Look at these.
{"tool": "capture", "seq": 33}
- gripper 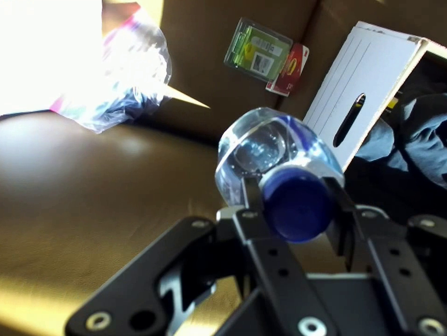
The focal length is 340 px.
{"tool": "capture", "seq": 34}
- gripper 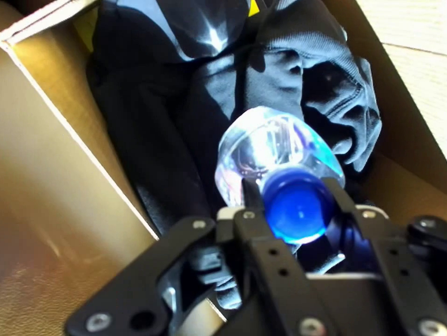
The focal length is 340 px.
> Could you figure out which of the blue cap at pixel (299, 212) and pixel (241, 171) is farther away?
pixel (241, 171)
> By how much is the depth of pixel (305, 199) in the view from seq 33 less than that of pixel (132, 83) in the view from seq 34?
207mm
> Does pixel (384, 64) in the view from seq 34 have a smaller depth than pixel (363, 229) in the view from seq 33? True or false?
false
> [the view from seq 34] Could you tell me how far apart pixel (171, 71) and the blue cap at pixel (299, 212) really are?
about 253mm
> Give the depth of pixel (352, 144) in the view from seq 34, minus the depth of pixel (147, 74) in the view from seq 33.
-307mm
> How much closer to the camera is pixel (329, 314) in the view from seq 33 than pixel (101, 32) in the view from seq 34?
287mm
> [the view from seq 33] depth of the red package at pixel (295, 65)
about 744mm
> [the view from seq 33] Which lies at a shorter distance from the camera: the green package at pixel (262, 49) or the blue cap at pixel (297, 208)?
the blue cap
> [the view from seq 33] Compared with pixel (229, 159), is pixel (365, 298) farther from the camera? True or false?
false
